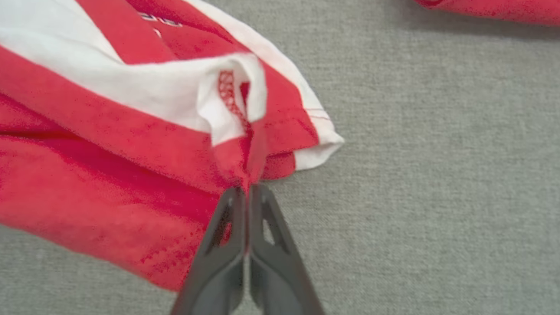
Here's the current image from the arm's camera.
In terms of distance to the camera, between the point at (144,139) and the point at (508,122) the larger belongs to the point at (508,122).
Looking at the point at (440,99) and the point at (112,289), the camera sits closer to the point at (112,289).
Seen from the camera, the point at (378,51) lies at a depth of 19 centimetres.
